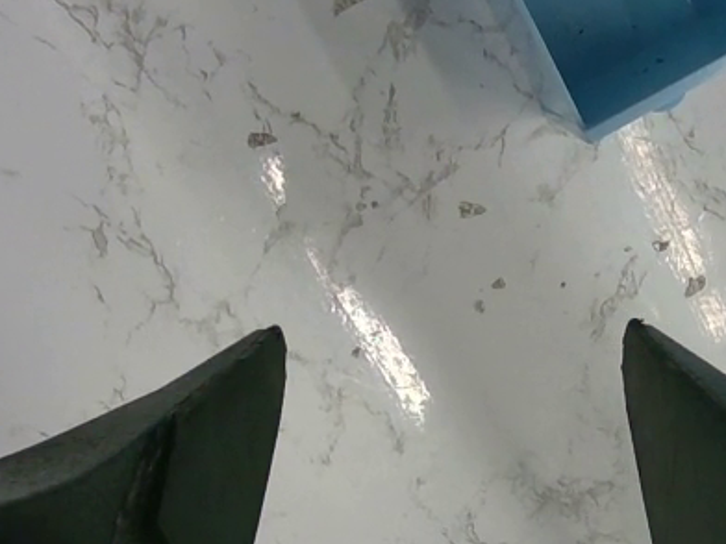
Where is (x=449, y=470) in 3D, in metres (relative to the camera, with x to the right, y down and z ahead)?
(0.038, 0.087, 0.319)

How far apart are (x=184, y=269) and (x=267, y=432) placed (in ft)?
0.547

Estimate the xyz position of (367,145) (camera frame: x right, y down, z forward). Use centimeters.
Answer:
(0.2, -4.9, 28.2)

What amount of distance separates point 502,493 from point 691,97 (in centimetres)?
18.9

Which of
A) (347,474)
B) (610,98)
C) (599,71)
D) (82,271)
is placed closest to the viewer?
(610,98)

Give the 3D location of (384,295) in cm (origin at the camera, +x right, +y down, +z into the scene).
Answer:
(0.9, 0.9, 29.7)

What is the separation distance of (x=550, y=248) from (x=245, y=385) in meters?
0.196

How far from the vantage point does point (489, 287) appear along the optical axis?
0.297 metres

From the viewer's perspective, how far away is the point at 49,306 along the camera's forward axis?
0.977 ft

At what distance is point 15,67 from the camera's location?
274mm

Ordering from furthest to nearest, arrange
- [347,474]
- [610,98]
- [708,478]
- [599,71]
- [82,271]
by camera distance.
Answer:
[347,474] → [82,271] → [599,71] → [610,98] → [708,478]

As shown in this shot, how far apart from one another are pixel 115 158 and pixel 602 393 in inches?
8.67

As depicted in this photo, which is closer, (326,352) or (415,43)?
(415,43)

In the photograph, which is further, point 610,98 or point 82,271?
point 82,271

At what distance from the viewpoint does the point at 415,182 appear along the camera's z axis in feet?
0.937

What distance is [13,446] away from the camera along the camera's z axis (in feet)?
1.028

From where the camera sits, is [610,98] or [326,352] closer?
[610,98]

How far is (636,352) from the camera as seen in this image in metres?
0.132

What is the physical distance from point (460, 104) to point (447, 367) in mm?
109

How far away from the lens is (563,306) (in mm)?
299

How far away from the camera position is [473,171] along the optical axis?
0.284m

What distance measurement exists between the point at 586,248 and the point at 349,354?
0.107 m

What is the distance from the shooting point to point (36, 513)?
6.7 centimetres
